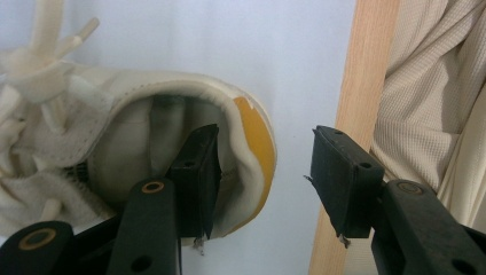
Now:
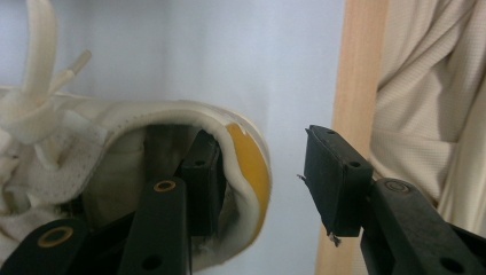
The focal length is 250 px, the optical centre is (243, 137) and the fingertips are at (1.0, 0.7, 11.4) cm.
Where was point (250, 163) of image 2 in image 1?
[256, 138]
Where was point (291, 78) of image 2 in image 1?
[300, 57]
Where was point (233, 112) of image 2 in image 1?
[240, 88]
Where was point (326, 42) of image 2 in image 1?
[337, 22]
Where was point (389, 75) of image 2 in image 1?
[398, 62]
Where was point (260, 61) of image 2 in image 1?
[269, 38]
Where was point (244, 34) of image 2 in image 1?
[253, 10]
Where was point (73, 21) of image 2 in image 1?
out of view
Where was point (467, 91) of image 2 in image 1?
[474, 81]
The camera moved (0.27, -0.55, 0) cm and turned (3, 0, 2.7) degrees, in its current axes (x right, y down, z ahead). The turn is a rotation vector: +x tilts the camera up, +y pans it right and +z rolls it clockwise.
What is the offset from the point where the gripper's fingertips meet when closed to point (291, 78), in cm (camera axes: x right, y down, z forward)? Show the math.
In image 1: (300, 57)
Lens distortion: small
With the camera's turn undone = (300, 57) rotated by (-3, 0, -2.7) degrees = (296, 69)
Disparity in y = 69 - 78 = -9 px, too small to triangulate
Depth by eye ~ 14.3 cm
Right of the camera = (x - centre x) * depth / focal length = (291 - 243) * 14.3 / 250 = 2.7 cm
Down from the camera = (y - centre y) * depth / focal length = (78 - 137) * 14.3 / 250 = -3.4 cm
Offset = (right, down, depth) - fingertips = (2.7, -3.4, 14.3) - (1.0, 0.7, 11.4) = (1.7, -4.1, 2.9) cm
Between the fingers? no
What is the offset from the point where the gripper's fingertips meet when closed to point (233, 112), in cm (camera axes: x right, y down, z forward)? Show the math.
In image 1: (240, 88)
Lens distortion: small
With the camera's turn undone = (240, 88) rotated by (-3, 0, -2.7) degrees = (238, 102)
Disparity in y = 102 - 112 = -10 px
Pixels from centre = 102 - 137 = -35 px
Depth = (focal length * move down - pixels from centre * move ahead) / disparity = (250 * (-0.55) - (-35) * 0) / (-10) = (-137.5 - 0) / (-10) = -137.5 / (-10) = 13.8 cm
Right of the camera = (x - centre x) * depth / focal length = (233 - 243) * 13.8 / 250 = -0.6 cm
Down from the camera = (y - centre y) * depth / focal length = (112 - 137) * 13.8 / 250 = -1.4 cm
Offset = (right, down, depth) - fingertips = (-0.6, -1.4, 13.8) - (1.0, 0.7, 11.4) = (-1.6, -2.1, 2.4) cm
Between the fingers? no
